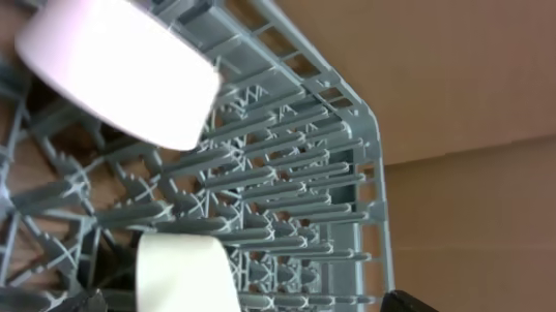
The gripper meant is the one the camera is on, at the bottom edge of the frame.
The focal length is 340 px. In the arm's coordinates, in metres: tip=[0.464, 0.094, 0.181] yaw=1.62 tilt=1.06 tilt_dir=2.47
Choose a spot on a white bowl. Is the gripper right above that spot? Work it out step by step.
White bowl: at (117, 72)
Where the gripper would land: (26, 290)
Error right in the picture ≈ -0.008 m, after correcting for the viewing angle (in raw pixels, the point is right of the landing spot)
Error up in the picture ≈ 0.108 m
Picture right, in the arm's axes = (cos(yaw), sin(yaw)) = (cos(1.62), sin(1.62)) = (-0.049, 0.999)
Picture up, in the arm's axes = (-sin(yaw), cos(yaw)) = (-0.999, -0.049)
Move = error right × picture right + error up × picture up = -0.008 × (-0.049, 0.999) + 0.108 × (-0.999, -0.049) = (-0.107, -0.013) m
New position = tip + move = (0.464, 0.094) + (-0.107, -0.013) = (0.357, 0.081) m
Length of the move = √((-0.107)² + (-0.013)²) = 0.108 m
Lined up (within 0.02 m)? 0.108 ≥ 0.02, so no
